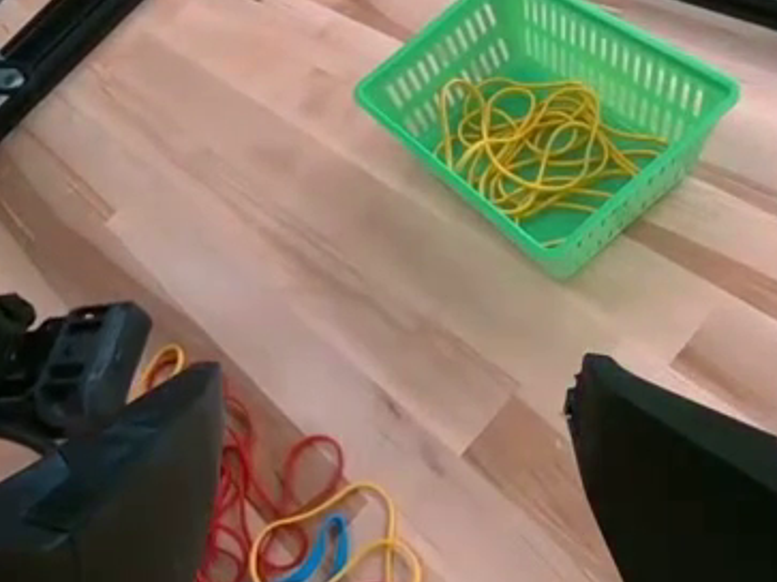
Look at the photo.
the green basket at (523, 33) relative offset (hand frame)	9.4 centimeters to the right / 4.4 centimeters up / 32.2 centimeters forward
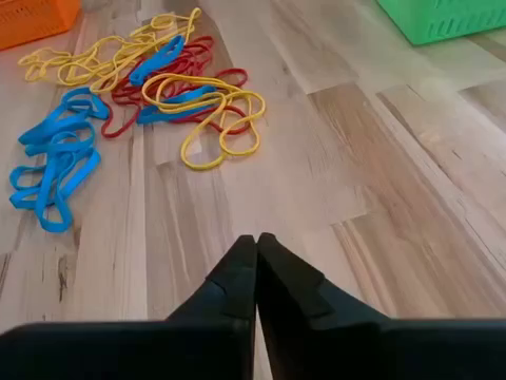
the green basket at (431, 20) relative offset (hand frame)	14.2 centimeters to the right / 8.5 centimeters up / 18.5 centimeters forward
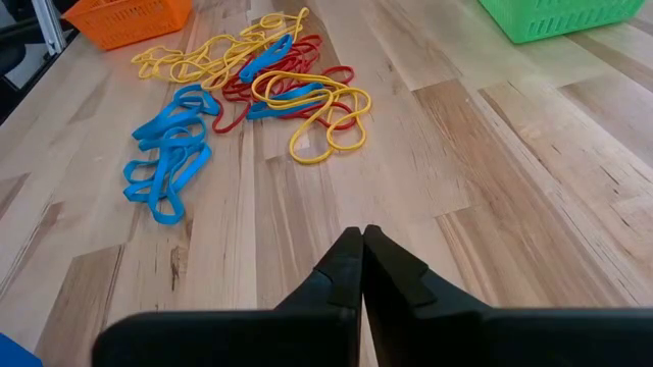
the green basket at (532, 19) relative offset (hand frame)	14.2 centimeters to the right / 8.5 centimeters up / 18.5 centimeters forward
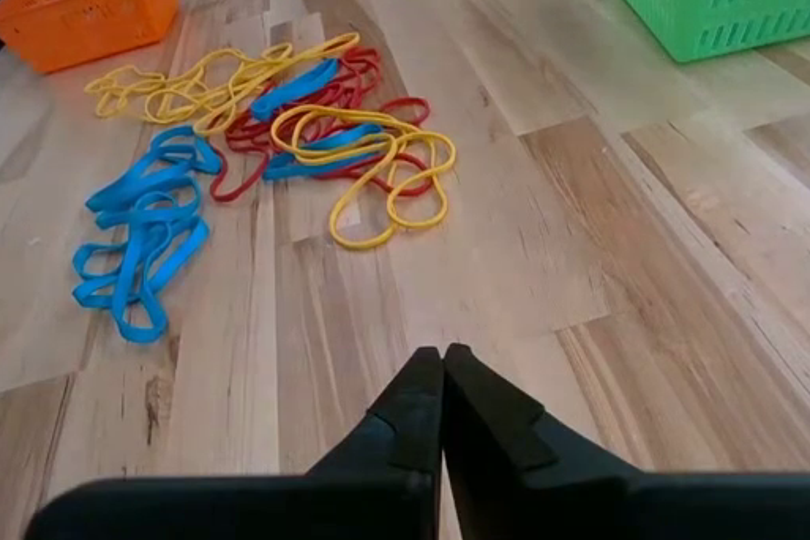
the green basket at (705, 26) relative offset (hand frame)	14.2 centimeters to the right / 8.5 centimeters up / 18.5 centimeters forward
